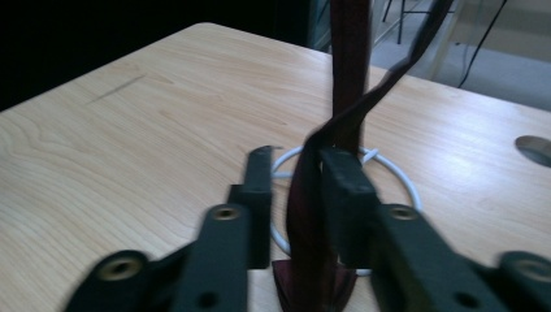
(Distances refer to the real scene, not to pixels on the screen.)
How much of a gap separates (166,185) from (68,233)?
3.24 inches

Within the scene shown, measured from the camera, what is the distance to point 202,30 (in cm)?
51.4

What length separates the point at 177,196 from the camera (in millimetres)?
248

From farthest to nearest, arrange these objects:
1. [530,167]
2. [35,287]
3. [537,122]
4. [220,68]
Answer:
[220,68], [537,122], [530,167], [35,287]

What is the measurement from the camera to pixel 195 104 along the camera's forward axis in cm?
34.5

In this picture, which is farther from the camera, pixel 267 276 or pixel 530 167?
pixel 530 167

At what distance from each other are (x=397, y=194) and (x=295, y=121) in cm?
13.3

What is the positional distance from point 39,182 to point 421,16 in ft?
8.976

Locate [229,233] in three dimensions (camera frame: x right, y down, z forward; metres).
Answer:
(-0.011, 0.018, 0.065)

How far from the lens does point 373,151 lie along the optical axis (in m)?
0.277

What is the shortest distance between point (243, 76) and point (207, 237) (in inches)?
13.94

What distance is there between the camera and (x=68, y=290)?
192 mm

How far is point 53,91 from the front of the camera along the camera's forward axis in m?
0.372

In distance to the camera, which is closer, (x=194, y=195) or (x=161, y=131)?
(x=194, y=195)

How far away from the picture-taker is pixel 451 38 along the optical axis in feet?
4.026

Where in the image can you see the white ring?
[397,176]

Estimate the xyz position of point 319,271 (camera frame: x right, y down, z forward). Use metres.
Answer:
(0.018, 0.048, 0.116)

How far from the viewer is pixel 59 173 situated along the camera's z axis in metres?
0.268
